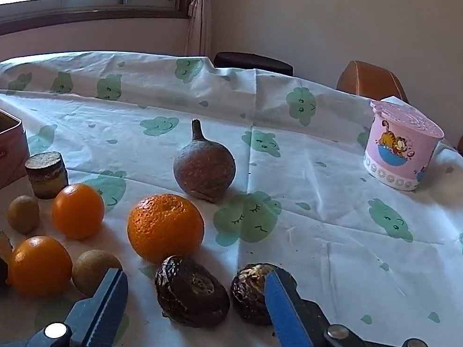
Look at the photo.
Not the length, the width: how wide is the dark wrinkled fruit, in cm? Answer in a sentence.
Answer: It's about 4.1 centimetres across.
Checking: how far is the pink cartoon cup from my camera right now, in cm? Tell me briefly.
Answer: Approximately 26.0 centimetres.
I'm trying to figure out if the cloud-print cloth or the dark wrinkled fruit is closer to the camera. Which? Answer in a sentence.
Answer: The dark wrinkled fruit is closer to the camera.
